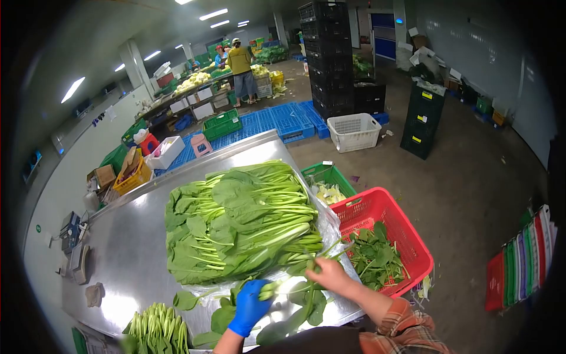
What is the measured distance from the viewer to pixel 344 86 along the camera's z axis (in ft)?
6.329

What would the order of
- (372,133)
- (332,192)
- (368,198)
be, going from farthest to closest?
(372,133), (332,192), (368,198)

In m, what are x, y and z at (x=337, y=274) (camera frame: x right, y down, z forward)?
(0.118, 0.215, 0.359)

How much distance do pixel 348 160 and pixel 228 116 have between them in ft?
6.785

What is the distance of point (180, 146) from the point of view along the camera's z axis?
2.522 metres

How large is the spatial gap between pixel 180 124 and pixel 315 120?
3352 millimetres

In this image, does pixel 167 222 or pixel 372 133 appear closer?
pixel 167 222

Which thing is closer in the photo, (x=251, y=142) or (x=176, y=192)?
(x=176, y=192)

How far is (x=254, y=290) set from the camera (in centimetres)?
33.4

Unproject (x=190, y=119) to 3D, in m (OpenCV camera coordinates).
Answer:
(-2.355, -1.497, 3.881)

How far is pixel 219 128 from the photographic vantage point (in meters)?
2.534

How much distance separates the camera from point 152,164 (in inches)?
89.16

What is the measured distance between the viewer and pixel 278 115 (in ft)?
8.992

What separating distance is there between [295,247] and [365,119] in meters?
2.192

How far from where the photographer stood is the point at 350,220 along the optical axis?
1152 mm

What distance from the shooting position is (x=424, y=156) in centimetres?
186.9

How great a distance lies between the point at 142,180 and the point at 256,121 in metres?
1.912

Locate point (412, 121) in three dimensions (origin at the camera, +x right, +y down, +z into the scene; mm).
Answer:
(1440, -666, 1615)

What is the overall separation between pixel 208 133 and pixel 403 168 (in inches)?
107.06

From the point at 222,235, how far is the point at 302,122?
7.423 feet

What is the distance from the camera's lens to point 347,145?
2001 millimetres

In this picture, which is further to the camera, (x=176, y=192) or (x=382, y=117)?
(x=382, y=117)

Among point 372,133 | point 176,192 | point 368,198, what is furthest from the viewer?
point 372,133
